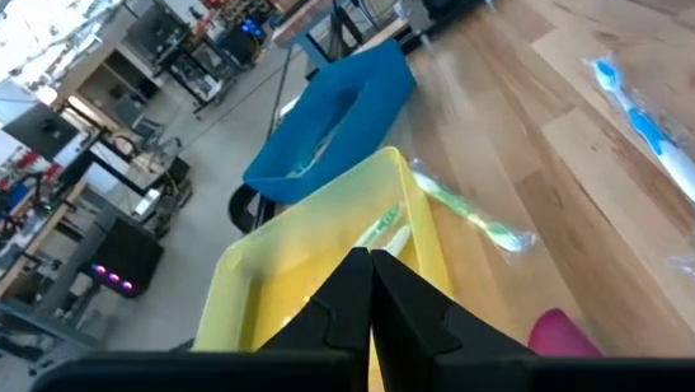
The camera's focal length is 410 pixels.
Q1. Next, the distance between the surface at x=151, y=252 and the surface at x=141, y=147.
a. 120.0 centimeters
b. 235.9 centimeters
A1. b

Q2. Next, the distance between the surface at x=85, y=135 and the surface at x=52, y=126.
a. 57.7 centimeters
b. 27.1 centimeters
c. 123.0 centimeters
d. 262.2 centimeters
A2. b

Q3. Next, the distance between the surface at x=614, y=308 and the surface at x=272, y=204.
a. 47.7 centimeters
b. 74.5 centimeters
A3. a

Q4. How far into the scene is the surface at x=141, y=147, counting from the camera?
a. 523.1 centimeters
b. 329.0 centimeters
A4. a

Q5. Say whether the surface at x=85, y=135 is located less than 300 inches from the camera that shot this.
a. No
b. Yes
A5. b

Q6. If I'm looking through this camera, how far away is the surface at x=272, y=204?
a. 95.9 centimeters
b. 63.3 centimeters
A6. b

